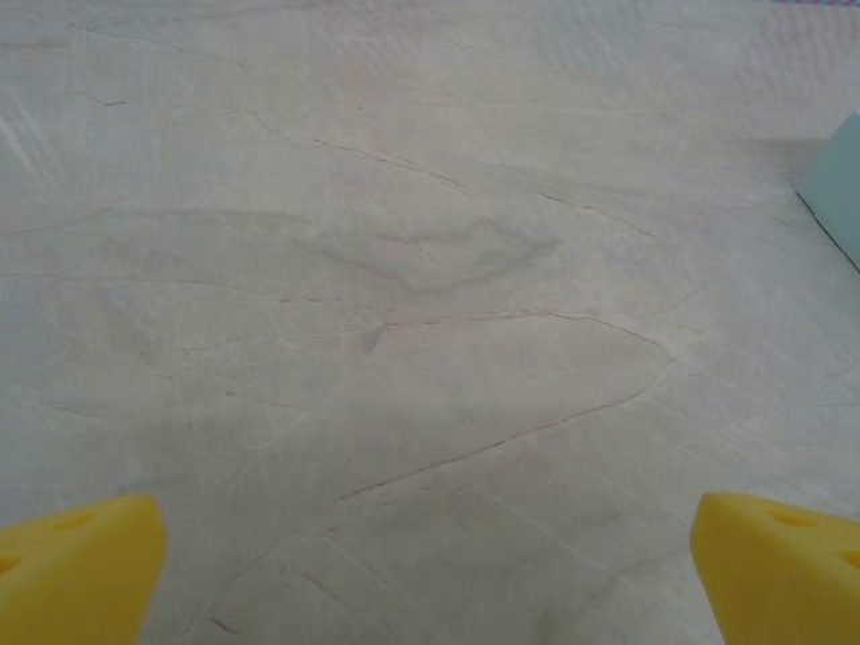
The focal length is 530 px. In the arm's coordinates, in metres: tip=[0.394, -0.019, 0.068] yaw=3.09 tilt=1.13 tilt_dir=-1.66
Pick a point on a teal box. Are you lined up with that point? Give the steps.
Teal box: pixel (828, 188)
Spot straight below the gripper: (409, 588)
Error right in the image: about 0.176 m
Error up in the image: about 0.152 m
Image right, in the arm's axes = (cos(yaw), sin(yaw)) = (cos(3.09), sin(3.09)) = (-0.999, 0.052)
Image up, in the arm's axes = (-sin(yaw), cos(yaw)) = (-0.052, -0.999)
Move = error right * image right + error up * image up = 0.176 * (-0.999, 0.052) + 0.152 * (-0.052, -0.999) = (-0.184, -0.143) m
New position = tip + move = (0.394, -0.019) + (-0.184, -0.143) = (0.210, -0.162) m
Length of the move = sqrt((-0.184)^2 + (-0.143)^2) = 0.233 m
Lined up (within 0.02 m)? 0.233 >= 0.02, so no
